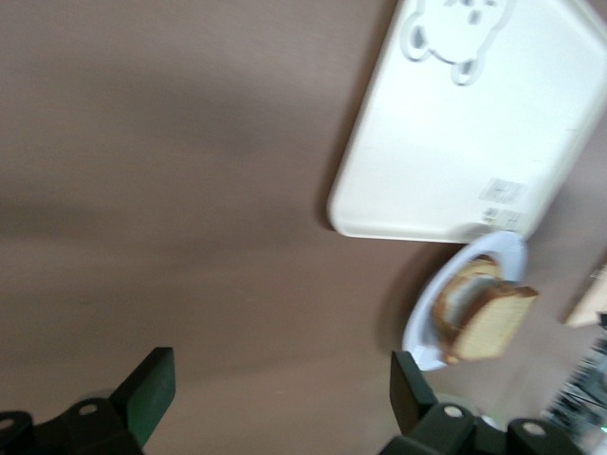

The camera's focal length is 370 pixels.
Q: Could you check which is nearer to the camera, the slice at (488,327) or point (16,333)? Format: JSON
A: {"value": "point (16,333)"}
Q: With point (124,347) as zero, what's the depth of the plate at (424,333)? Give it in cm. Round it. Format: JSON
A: {"value_cm": 21}
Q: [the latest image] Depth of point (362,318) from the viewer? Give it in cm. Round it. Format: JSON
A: {"value_cm": 43}
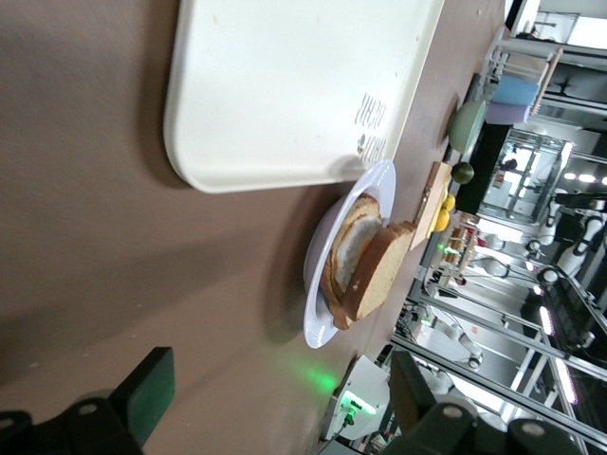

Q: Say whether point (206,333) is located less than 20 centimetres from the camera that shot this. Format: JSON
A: {"value": false}
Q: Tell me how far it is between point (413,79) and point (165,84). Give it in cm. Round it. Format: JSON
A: {"value_cm": 38}
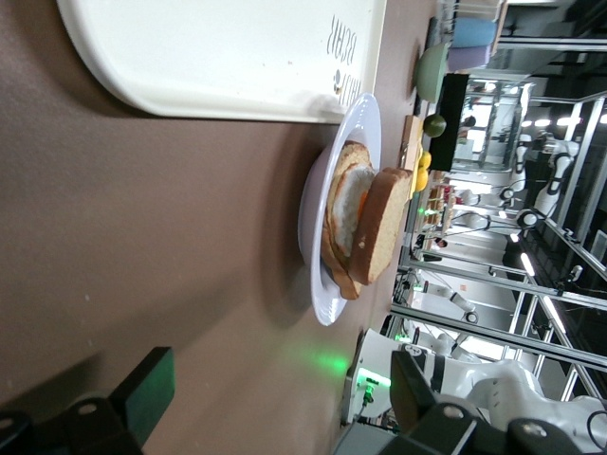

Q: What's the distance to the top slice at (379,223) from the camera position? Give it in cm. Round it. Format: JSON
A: {"value_cm": 31}
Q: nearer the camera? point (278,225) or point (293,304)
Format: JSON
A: {"value": "point (278,225)"}
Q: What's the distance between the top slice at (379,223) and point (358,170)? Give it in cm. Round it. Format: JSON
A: {"value_cm": 6}
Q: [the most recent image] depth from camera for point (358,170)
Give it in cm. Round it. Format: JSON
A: {"value_cm": 35}
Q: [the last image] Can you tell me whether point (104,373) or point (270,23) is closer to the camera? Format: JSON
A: {"value": "point (104,373)"}
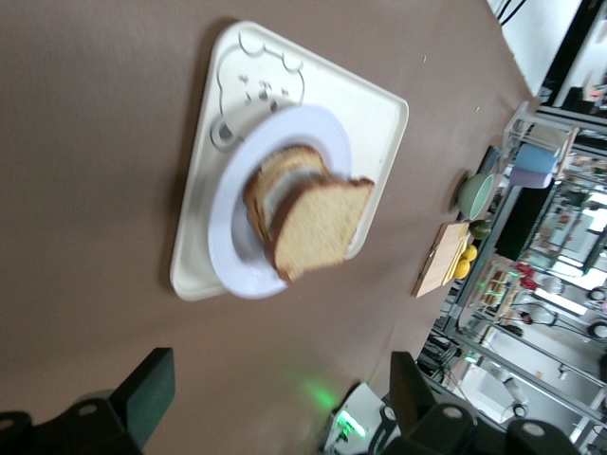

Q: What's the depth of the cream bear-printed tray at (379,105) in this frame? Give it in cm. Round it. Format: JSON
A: {"value_cm": 52}
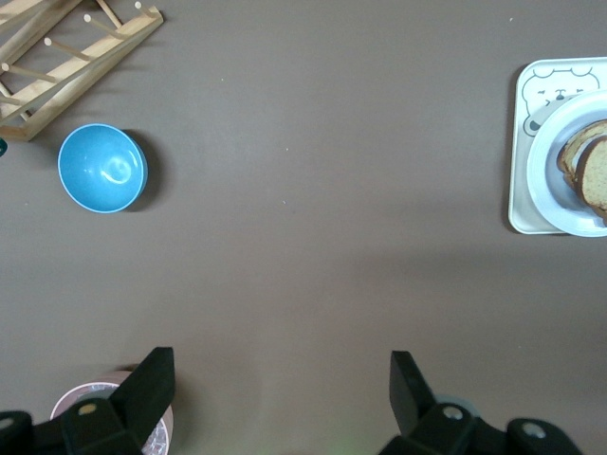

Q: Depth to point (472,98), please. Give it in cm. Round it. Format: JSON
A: {"value_cm": 57}
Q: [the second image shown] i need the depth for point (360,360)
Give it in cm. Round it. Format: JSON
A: {"value_cm": 88}
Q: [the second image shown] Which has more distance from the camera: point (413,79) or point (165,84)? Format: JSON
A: {"value": "point (413,79)"}
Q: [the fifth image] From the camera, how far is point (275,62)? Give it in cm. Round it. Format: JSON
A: {"value_cm": 57}
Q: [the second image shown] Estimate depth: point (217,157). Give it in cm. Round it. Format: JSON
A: {"value_cm": 20}
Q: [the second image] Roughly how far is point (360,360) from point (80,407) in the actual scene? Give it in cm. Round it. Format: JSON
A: {"value_cm": 84}
